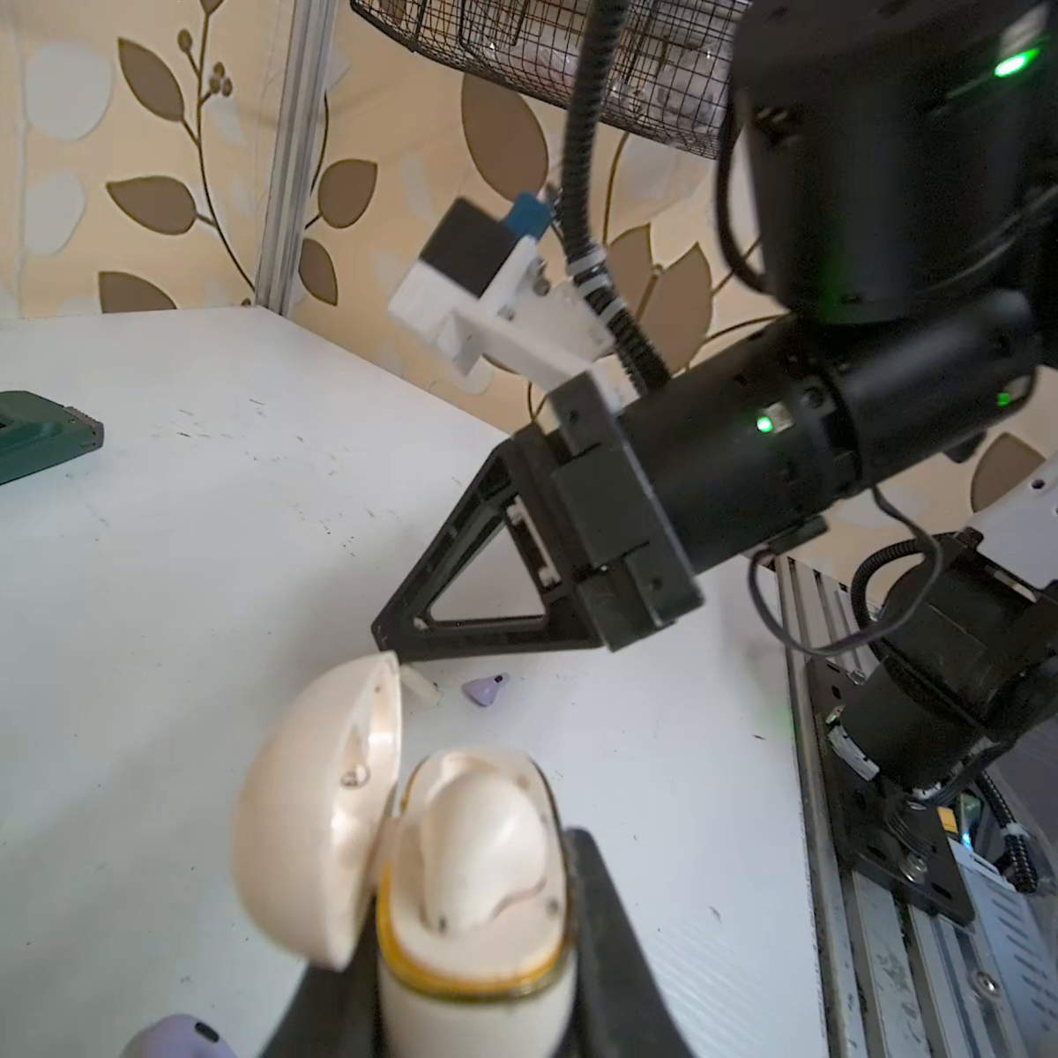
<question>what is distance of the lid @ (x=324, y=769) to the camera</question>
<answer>7.5 centimetres.</answer>
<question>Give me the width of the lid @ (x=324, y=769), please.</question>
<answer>1.8 centimetres.</answer>
